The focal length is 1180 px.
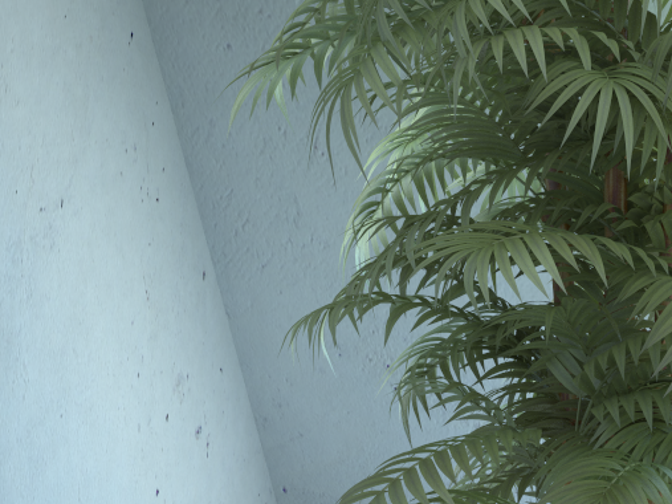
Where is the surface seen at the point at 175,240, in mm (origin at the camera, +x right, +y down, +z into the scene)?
(-363, -25, 2651)

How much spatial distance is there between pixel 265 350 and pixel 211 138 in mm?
599

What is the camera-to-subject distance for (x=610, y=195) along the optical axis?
149 centimetres

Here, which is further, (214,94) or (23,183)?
(214,94)

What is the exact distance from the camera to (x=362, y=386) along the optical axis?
2933 mm

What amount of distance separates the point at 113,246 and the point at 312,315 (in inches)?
34.7

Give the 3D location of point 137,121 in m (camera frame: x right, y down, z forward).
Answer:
(-0.42, -0.27, 2.48)

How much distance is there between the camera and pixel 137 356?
247 centimetres

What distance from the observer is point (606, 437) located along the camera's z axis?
51.8 inches

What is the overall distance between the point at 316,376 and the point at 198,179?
1.97 feet

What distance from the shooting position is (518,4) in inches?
46.7

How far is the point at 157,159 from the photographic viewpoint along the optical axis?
256cm

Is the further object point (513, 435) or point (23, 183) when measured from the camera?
point (23, 183)

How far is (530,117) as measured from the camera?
4.73 ft

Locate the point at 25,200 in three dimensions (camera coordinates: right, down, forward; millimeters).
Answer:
(-549, -90, 2075)

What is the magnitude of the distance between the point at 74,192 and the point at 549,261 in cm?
132

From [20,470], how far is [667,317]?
1307 mm

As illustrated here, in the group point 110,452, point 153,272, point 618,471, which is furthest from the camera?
point 153,272

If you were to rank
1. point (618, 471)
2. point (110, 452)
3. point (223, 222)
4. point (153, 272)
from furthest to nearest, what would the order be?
point (223, 222) > point (153, 272) > point (110, 452) > point (618, 471)

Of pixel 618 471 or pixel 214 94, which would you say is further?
pixel 214 94

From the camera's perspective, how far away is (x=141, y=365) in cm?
249

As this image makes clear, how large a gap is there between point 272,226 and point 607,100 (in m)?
1.64

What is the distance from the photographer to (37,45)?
2.12 metres
